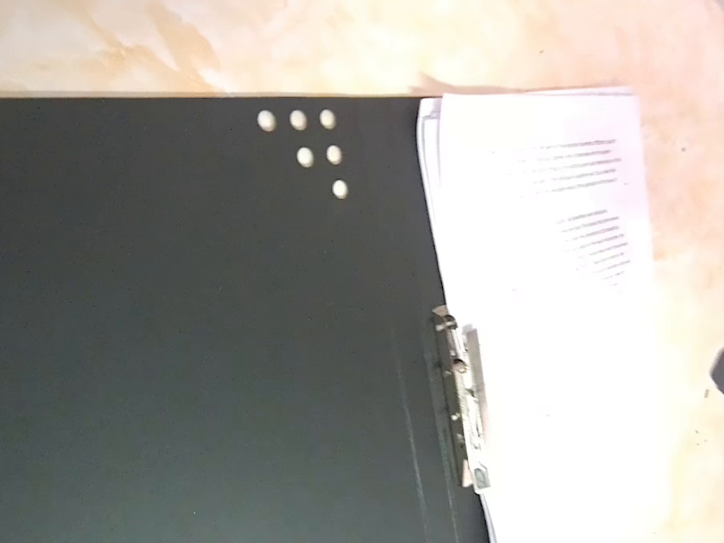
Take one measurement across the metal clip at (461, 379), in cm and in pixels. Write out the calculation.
True size ≈ 9.6 cm
Endpoints: (453, 317), (477, 489)
Size in the image = √((477 − 453)² + (489 − 317)²) = 174 px
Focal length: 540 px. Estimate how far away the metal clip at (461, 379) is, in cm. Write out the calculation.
Distance = focal length × true size / size in the image = 540 × 9.6 / 174 = 29.8 cm
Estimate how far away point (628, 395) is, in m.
0.429
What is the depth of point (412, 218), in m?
0.276
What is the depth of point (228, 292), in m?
0.215
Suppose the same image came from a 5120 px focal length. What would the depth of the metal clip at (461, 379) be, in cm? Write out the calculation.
Distance = focal length × true size / size in the image = 5120 × 9.6 / 174 = 282.5 cm
